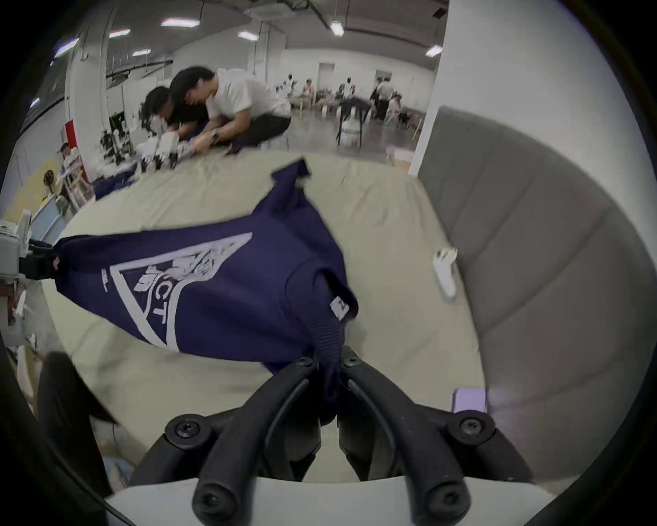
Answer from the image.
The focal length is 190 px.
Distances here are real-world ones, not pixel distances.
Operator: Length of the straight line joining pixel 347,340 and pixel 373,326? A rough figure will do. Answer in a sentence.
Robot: Pixel 347,340 and pixel 373,326 are 52 mm apart.
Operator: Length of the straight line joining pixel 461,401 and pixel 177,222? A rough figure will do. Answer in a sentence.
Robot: Pixel 461,401 and pixel 177,222 are 767 mm apart.
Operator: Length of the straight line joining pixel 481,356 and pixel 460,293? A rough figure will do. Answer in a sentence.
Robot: Pixel 481,356 and pixel 460,293 are 151 mm apart.
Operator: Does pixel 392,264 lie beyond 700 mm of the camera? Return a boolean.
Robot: false
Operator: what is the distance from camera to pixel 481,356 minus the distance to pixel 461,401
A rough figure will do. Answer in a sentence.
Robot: The range offset of pixel 481,356 beyond pixel 461,401 is 62 mm.
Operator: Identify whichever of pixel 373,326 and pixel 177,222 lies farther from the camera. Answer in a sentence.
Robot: Of pixel 373,326 and pixel 177,222, the one with the larger depth is pixel 177,222.
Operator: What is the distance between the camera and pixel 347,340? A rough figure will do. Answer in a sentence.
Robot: The image puts pixel 347,340 at a depth of 297 mm.
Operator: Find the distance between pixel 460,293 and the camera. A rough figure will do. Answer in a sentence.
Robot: The depth at pixel 460,293 is 378 mm.
